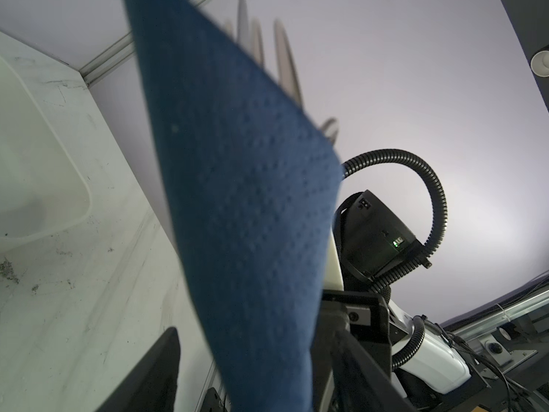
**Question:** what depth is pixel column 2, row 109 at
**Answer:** Somewhere near 0.311 meters.

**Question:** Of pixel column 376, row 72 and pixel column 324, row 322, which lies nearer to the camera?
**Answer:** Pixel column 324, row 322 is in front.

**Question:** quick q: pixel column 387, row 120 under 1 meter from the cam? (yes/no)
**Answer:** yes

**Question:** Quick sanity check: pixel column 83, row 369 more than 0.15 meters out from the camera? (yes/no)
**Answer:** yes

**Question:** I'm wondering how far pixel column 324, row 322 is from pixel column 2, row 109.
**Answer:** Approximately 0.468 meters.

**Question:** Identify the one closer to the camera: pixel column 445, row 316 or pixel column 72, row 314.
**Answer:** Pixel column 72, row 314 is nearer the lens.

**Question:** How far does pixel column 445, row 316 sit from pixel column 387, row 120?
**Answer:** I'd say 0.512 meters.

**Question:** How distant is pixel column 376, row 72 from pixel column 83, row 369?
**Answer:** My estimate is 0.764 meters.

